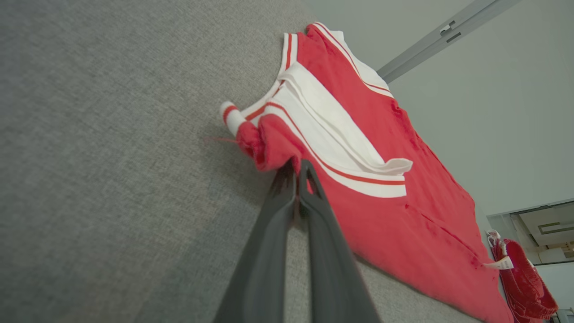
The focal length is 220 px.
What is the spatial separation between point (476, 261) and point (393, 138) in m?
0.20

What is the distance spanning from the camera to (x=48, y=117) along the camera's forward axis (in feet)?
0.26

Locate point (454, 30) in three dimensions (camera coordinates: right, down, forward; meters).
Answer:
(0.414, -0.307, 0.526)

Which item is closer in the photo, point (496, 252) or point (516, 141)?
point (496, 252)

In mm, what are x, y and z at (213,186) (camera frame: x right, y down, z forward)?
(-36, 16, 108)

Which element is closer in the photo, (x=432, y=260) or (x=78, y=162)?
(x=78, y=162)

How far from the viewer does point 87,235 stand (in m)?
0.07

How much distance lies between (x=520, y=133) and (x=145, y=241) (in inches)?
40.28

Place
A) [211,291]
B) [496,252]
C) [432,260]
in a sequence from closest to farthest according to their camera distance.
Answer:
[211,291] → [432,260] → [496,252]

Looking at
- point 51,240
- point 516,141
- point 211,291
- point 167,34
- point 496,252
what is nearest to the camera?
point 51,240

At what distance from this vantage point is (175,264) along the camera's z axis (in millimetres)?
88

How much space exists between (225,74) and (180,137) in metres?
0.05

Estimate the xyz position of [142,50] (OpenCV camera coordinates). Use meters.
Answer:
(-0.074, -0.053, 0.110)

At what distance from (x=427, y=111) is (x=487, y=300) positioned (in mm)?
594

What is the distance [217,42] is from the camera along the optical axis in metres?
0.14

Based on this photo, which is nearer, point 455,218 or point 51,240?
point 51,240

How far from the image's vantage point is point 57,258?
68 millimetres

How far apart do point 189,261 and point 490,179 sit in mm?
1161

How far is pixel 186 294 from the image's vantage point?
87 mm

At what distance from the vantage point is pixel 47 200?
7.1 cm

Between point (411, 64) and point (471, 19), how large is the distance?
0.16 metres

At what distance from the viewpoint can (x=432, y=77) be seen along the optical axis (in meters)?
0.63

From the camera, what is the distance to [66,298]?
66 mm
